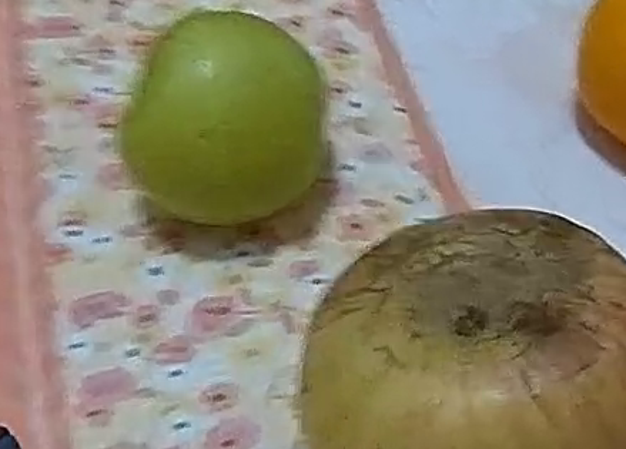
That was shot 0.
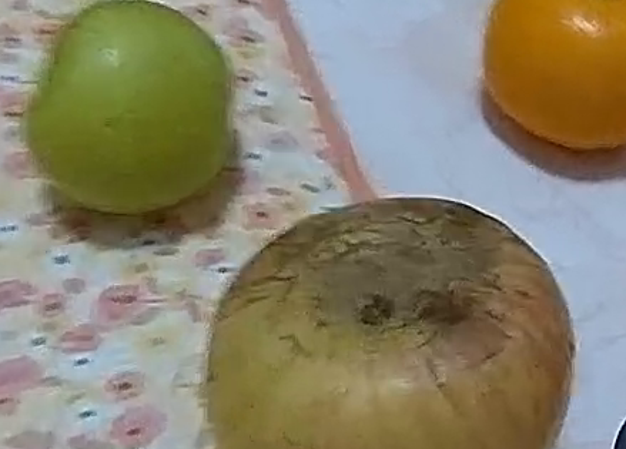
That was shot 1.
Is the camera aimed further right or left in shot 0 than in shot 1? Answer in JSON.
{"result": "left"}
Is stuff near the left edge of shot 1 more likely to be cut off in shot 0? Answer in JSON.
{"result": "no"}
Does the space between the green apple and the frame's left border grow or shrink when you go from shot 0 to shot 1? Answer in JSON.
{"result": "shrink"}
